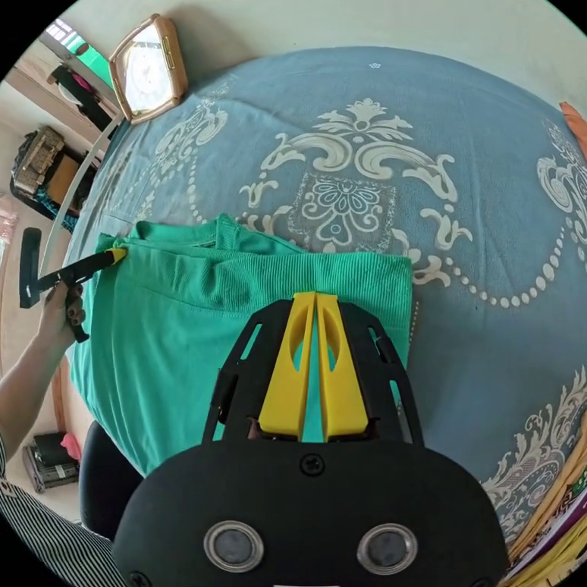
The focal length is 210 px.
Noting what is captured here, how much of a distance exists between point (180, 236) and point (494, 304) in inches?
18.97

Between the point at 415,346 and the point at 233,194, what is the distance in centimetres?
35.1

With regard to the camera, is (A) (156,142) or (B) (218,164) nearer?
(B) (218,164)

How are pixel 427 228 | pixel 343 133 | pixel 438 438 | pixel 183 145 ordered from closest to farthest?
pixel 438 438 < pixel 427 228 < pixel 343 133 < pixel 183 145

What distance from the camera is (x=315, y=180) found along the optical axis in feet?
0.939

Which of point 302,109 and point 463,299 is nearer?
point 463,299

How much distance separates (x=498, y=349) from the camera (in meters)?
0.165

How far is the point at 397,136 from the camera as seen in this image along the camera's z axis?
0.254 m

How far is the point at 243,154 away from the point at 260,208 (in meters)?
0.148

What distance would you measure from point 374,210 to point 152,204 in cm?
49.3

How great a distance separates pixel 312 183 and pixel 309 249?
108mm

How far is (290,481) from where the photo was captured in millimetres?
40

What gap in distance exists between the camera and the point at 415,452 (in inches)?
1.66

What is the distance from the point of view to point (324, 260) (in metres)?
0.213

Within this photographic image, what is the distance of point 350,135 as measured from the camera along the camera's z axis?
28.1 centimetres

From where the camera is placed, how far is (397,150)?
0.252 m

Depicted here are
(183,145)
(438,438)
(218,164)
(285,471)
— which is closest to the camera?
(285,471)

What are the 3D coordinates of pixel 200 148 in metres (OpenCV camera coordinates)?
(-0.224, -0.340, 0.407)

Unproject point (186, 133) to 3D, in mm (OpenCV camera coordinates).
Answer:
(-306, -444, 454)

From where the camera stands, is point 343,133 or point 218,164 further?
point 218,164

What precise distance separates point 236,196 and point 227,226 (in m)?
0.087

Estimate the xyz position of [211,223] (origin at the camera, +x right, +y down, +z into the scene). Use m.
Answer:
(-0.132, -0.112, 0.316)

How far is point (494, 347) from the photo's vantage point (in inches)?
6.57
